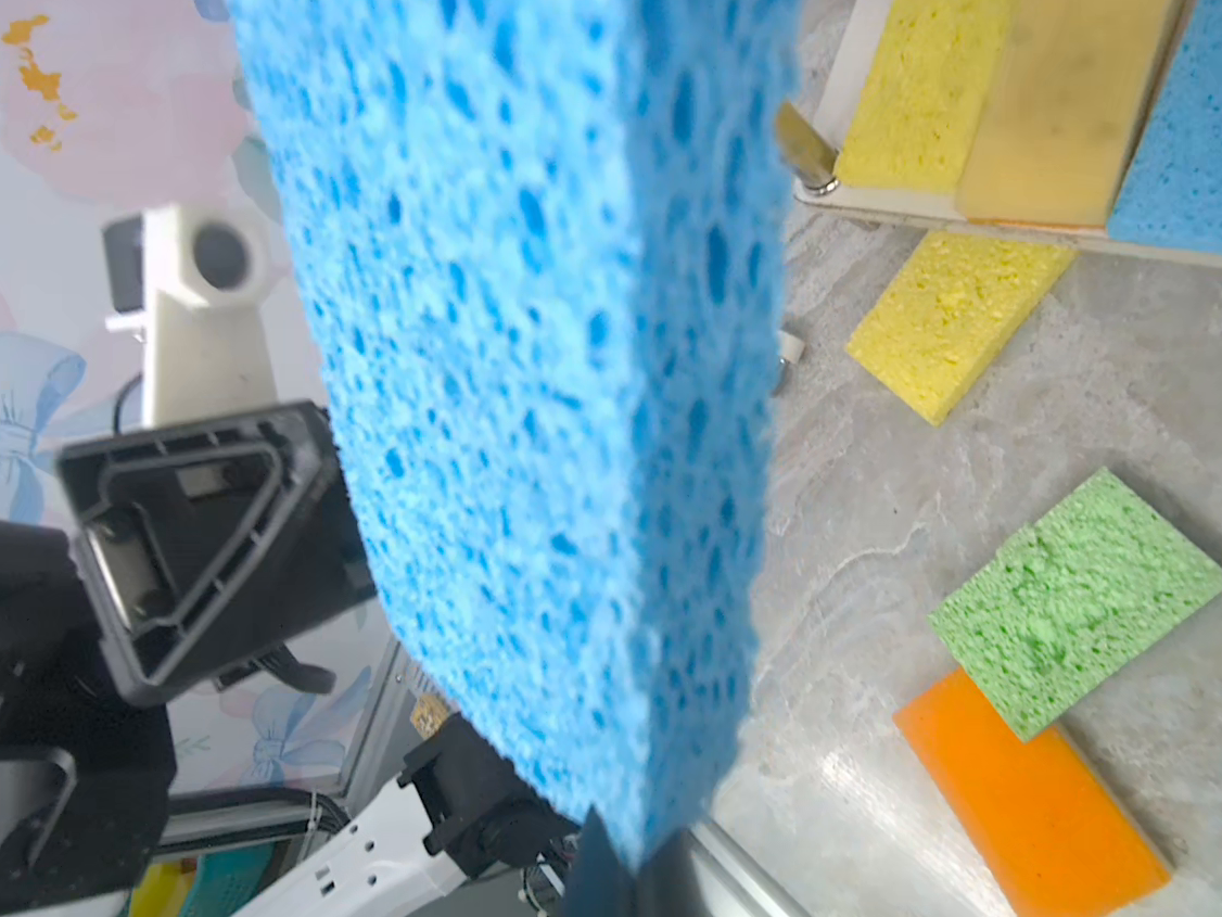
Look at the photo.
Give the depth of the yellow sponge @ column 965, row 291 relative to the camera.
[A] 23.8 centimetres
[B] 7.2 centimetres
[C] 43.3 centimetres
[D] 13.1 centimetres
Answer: [C] 43.3 centimetres
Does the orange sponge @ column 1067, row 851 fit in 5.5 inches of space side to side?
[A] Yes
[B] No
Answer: [A] Yes
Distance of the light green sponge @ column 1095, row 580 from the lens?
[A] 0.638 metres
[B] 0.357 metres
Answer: [B] 0.357 metres
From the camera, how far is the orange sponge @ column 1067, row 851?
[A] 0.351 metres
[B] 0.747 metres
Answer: [A] 0.351 metres
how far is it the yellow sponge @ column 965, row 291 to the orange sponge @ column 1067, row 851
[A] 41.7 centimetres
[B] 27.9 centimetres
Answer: [B] 27.9 centimetres
